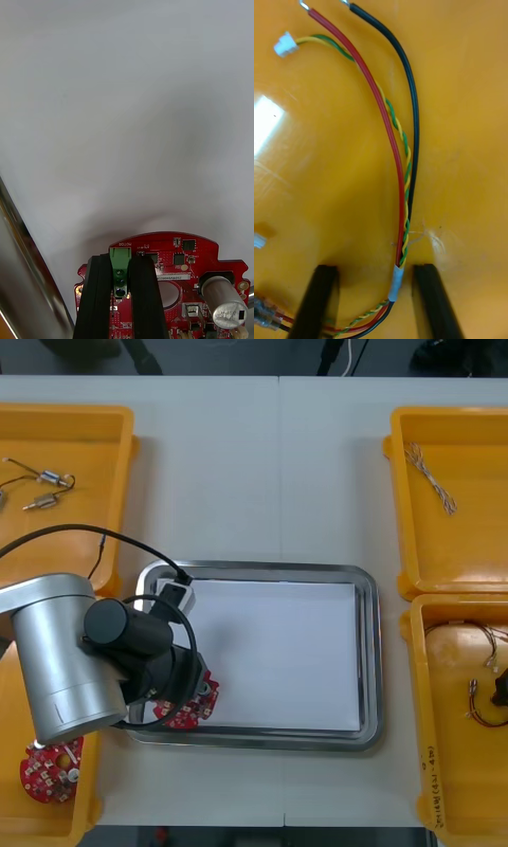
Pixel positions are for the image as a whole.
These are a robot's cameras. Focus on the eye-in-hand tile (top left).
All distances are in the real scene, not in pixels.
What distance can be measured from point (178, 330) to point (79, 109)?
12.9 centimetres

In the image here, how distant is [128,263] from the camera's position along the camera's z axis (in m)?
0.098

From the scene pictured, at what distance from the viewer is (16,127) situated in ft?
0.328

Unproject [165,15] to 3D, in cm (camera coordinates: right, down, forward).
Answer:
(2.1, -7.1, 9.8)

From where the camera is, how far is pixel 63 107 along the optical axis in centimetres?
10.1

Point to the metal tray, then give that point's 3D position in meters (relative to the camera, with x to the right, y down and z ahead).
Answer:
[22, 276], at (-0.053, 0.059, 0.109)

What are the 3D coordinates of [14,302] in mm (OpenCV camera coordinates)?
(-56, 72, 107)

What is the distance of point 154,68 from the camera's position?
0.338 ft

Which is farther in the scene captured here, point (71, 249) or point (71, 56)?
point (71, 249)

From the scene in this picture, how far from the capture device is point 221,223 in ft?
0.434

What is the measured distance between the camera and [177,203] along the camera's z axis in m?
0.124

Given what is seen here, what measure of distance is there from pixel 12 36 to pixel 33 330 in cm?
15.0

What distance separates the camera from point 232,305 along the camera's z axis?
0.094 m

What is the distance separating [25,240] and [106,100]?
0.086 m

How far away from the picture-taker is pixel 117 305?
108 millimetres

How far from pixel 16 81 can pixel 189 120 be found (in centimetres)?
8.8

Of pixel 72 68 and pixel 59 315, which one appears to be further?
pixel 59 315

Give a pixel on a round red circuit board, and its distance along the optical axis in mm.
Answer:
[179, 264], 107 mm
